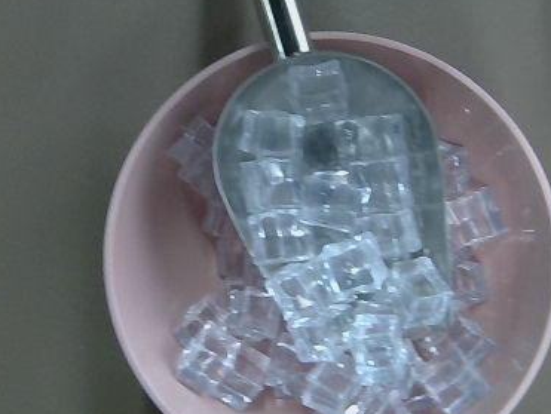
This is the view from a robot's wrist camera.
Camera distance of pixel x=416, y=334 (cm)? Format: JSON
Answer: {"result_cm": 31.8}
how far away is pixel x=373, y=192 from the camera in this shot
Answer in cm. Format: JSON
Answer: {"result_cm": 31.0}
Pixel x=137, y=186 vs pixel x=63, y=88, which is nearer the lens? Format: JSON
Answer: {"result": "pixel x=137, y=186"}
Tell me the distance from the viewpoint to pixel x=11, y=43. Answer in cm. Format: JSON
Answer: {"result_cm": 40.8}
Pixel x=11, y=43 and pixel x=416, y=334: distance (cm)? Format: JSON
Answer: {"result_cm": 28.7}
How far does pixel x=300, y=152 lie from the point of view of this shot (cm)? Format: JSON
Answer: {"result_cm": 31.3}
